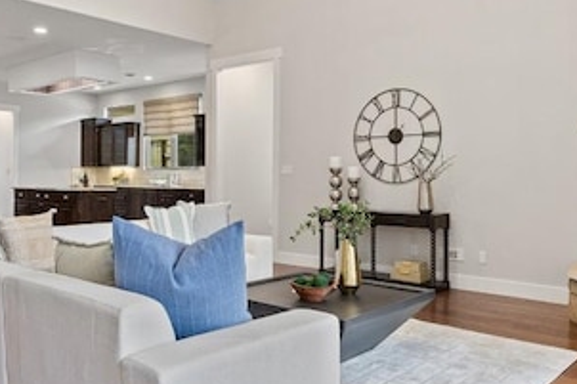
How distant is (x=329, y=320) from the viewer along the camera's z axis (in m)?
2.14

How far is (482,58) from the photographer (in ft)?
17.0

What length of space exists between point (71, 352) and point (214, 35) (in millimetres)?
5951

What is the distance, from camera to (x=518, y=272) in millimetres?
5073

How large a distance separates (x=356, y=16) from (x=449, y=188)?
2047mm

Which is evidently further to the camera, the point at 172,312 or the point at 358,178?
the point at 358,178

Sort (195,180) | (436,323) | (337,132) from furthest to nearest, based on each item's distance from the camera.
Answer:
1. (195,180)
2. (337,132)
3. (436,323)

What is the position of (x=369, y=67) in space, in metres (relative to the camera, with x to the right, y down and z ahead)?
(0.82, -1.29, 5.89)

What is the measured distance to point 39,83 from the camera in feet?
26.5

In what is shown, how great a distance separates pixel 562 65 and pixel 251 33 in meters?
3.52

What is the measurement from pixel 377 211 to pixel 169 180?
14.9 ft

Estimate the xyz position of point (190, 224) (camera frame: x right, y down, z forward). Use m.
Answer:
(-0.77, 0.24, 4.33)

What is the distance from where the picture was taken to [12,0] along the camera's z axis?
5.10 metres

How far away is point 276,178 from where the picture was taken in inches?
263

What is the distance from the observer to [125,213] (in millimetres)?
9145

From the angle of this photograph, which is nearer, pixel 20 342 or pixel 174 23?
pixel 20 342

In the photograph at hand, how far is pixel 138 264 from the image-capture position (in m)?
1.99

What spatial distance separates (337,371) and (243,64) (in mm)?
5346

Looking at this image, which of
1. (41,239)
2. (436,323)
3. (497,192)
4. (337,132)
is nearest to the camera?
(41,239)

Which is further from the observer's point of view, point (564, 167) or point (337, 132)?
point (337, 132)

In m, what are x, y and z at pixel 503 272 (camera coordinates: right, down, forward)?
(1.87, 0.70, 5.16)

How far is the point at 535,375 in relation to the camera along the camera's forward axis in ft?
10.5

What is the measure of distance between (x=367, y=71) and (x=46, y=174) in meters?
7.43
